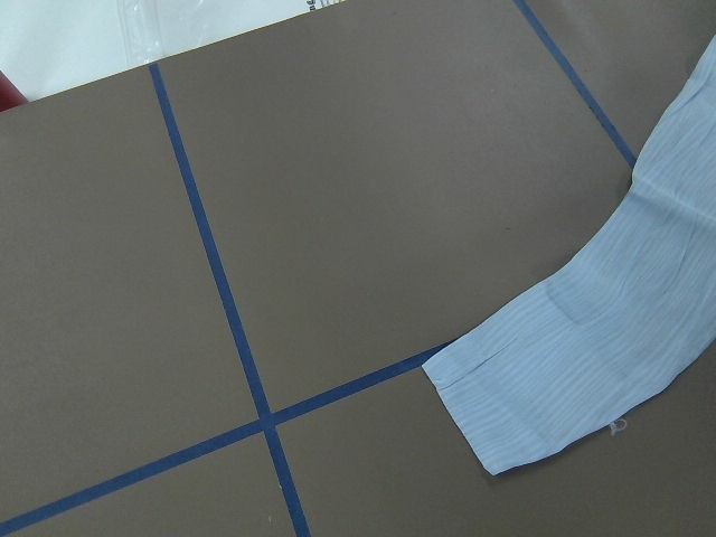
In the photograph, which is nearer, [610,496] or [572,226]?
[610,496]

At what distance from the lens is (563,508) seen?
0.393m

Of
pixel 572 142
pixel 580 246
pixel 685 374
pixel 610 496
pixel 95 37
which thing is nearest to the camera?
pixel 610 496

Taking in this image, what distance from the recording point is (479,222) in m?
0.482

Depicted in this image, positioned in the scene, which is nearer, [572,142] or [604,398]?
[604,398]

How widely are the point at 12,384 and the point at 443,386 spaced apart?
363 millimetres

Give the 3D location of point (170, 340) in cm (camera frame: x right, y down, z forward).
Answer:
(-16.2, 6.0, 45.0)

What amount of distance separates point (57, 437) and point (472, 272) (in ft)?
1.230

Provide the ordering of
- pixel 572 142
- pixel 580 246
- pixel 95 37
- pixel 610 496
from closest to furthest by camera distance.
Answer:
1. pixel 610 496
2. pixel 580 246
3. pixel 572 142
4. pixel 95 37

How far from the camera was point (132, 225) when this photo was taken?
49.1cm

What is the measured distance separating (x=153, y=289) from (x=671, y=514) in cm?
45.8

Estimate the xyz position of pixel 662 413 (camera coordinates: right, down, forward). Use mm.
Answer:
(244, 114, 416)

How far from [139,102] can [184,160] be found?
9.2 centimetres

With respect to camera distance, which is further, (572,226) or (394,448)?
(572,226)

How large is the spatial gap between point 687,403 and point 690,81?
1.089 ft

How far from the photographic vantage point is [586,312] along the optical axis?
17.50 inches

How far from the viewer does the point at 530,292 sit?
455 mm

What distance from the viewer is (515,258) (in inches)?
18.43

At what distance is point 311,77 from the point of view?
549mm

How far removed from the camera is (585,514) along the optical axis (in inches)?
15.40

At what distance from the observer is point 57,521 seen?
40.0 centimetres

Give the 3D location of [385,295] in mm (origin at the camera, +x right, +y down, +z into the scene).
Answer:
(24, 21, 459)

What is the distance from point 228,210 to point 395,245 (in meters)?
0.162
